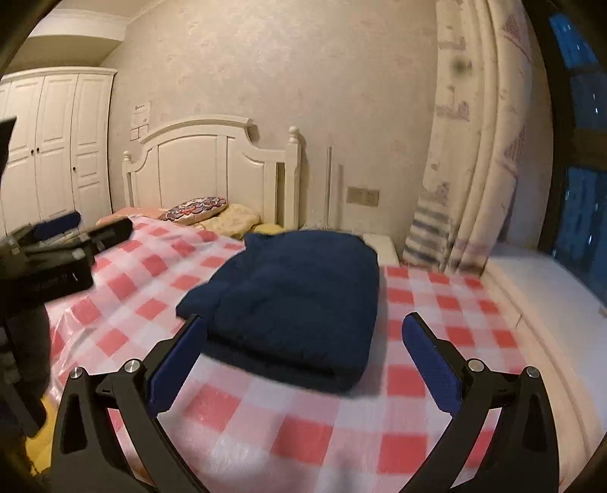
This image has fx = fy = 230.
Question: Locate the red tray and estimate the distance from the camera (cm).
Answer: I can't see the red tray here.

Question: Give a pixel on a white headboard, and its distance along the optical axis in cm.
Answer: 213,167, 137.1 cm

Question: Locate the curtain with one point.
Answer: 474,151

